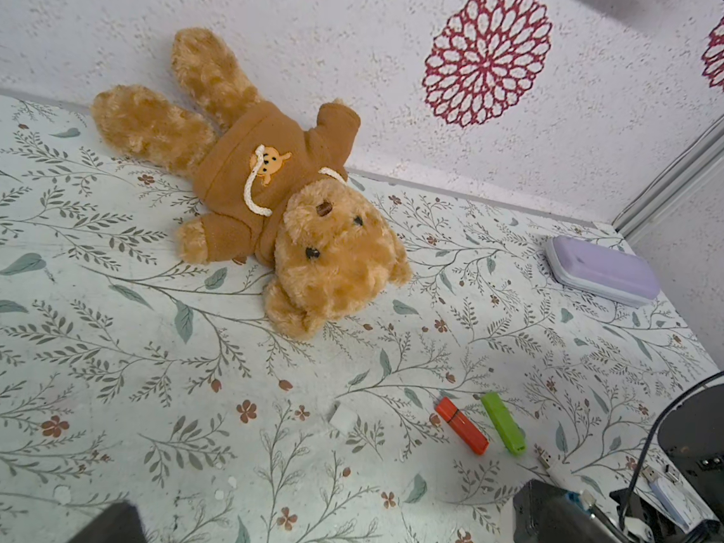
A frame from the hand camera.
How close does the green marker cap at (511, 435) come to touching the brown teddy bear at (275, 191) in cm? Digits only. 13.0
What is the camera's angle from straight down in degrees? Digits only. 47
